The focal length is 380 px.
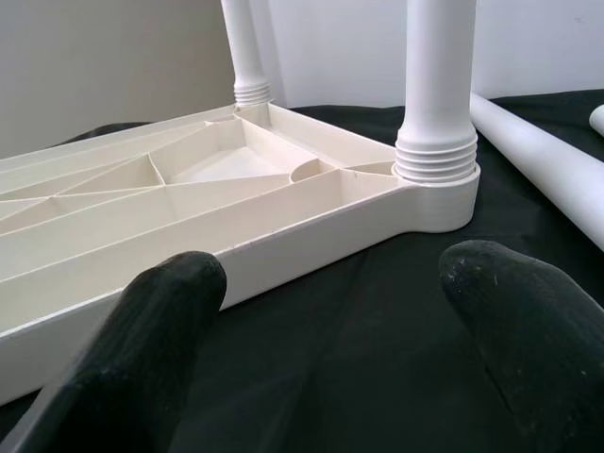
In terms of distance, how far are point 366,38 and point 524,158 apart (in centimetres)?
25.4

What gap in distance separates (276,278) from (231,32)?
1.319 ft

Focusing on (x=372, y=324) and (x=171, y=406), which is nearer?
(x=171, y=406)

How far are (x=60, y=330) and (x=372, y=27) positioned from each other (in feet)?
1.385

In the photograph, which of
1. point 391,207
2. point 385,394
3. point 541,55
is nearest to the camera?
point 385,394

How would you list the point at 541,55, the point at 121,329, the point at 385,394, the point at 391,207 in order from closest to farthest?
the point at 121,329
the point at 385,394
the point at 391,207
the point at 541,55

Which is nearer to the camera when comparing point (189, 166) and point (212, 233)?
point (212, 233)

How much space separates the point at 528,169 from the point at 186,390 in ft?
0.880

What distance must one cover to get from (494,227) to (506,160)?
0.109 metres

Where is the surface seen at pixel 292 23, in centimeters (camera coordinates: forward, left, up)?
(46.7, 1.3, 24.3)

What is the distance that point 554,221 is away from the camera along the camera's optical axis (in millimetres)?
233

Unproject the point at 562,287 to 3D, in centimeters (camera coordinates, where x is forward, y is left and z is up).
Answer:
(6.9, -4.7, -1.2)

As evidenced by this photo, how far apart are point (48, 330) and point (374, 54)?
16.48 inches

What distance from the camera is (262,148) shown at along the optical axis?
0.397m

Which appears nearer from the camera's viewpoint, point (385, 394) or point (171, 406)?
point (171, 406)

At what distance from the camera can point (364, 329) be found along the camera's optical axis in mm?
178

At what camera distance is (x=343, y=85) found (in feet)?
1.569

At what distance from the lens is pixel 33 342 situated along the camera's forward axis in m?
0.159

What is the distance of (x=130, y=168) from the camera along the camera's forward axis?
341mm

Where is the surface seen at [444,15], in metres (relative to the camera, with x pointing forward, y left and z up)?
(0.195, -0.073, 0.106)

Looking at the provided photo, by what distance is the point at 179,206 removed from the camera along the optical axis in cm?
27.0

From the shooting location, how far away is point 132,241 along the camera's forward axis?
208 mm

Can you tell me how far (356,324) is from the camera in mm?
182
